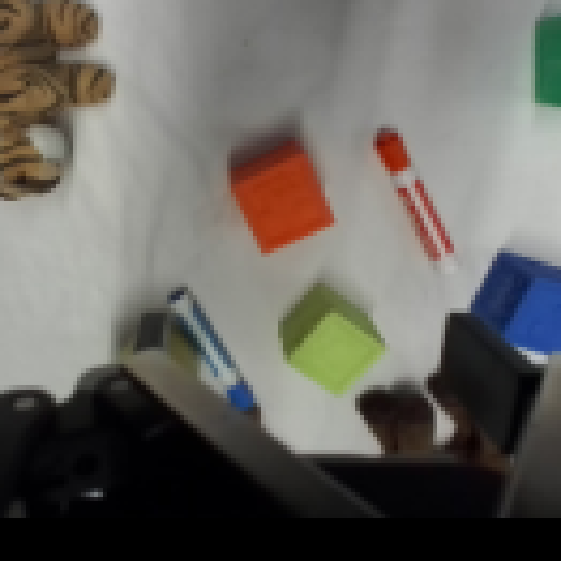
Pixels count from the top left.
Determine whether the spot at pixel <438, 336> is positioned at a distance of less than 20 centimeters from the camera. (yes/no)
No
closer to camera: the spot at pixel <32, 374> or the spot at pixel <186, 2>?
The spot at pixel <186, 2>
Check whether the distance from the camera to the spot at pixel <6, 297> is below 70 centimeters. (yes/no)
Yes
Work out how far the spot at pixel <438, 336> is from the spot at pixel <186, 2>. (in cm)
33.8 centimeters
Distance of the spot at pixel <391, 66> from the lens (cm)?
37.8 centimeters
